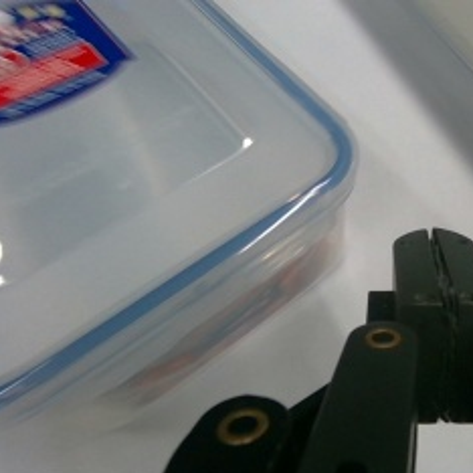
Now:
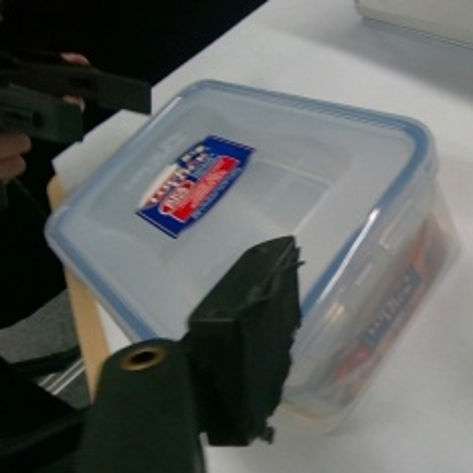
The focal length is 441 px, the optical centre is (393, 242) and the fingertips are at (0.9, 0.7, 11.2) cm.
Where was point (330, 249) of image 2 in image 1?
[189, 246]
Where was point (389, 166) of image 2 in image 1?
[298, 170]
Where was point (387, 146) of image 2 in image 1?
[305, 141]
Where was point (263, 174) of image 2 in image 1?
[131, 99]
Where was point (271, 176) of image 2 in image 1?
[141, 110]
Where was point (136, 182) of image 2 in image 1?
out of view
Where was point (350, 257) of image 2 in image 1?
[209, 275]
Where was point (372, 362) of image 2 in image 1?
[192, 368]
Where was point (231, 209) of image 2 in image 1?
[66, 129]
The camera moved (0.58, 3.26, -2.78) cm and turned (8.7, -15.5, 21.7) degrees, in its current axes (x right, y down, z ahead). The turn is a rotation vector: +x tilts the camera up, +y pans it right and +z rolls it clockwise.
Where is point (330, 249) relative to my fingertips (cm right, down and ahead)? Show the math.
Match in image 1: (189, 246)
Lens distortion: small
Corrected for the turn = (189, 246) rotated by (-8.7, 15.5, -21.7) degrees = (342, 359)
Parallax in y = 359 - 249 = 110 px
Pixels from centre = 359 - 242 = 117 px
Depth = (focal length * move down - pixels from centre * move ahead) / parallax = (441 * 3.26 - 117 * (-2.78)) / 110 = (1437.66 - (-325.26)) / 110 = 1762.92 / 110 = 16.0 cm
Right of the camera = (x - centre x) * depth / focal length = (330 - 393) * 16.0 / 441 = -2.3 cm
Down from the camera = (y - centre y) * depth / focal length = (249 - 242) * 16.0 / 441 = 0.3 cm
Offset = (right, down, depth) - fingertips = (-2.3, 0.3, 16.0) - (0.9, 0.7, 11.2) = (-3.2, -0.4, 4.8) cm
Would closing now pinch that exact spot? no
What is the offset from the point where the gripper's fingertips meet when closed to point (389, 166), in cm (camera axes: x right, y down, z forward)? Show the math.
Match in image 1: (298, 170)
Lens distortion: small
Corrected for the turn = (298, 170) rotated by (-8.7, 15.5, -21.7) degrees = (410, 254)
Parallax in y = 254 - 166 = 88 px
Pixels from centre = 254 - 242 = 12 px
Depth = (focal length * move down - pixels from centre * move ahead) / parallax = (441 * 3.26 - 12 * (-2.78)) / 88 = (1437.66 - (-33.36)) / 88 = 1471.02 / 88 = 16.7 cm
Right of the camera = (x - centre x) * depth / focal length = (389 - 393) * 16.7 / 441 = -0.2 cm
Down from the camera = (y - centre y) * depth / focal length = (166 - 242) * 16.7 / 441 = -2.9 cm
Offset = (right, down, depth) - fingertips = (-0.2, -2.9, 16.7) - (0.9, 0.7, 11.2) = (-1.1, -3.6, 5.5) cm
Would closing now pinch that exact spot? no
